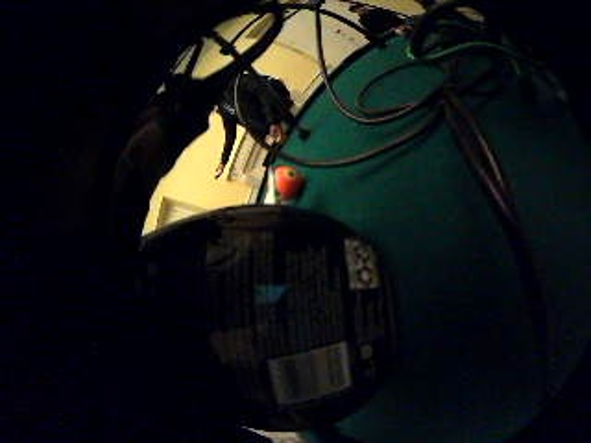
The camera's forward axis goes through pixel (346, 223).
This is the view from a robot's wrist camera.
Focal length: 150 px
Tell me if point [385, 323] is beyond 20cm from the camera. no
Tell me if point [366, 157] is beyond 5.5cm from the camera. yes
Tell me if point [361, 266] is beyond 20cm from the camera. no
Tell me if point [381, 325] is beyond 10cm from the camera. no
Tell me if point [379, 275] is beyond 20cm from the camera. no
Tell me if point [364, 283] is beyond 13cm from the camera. no
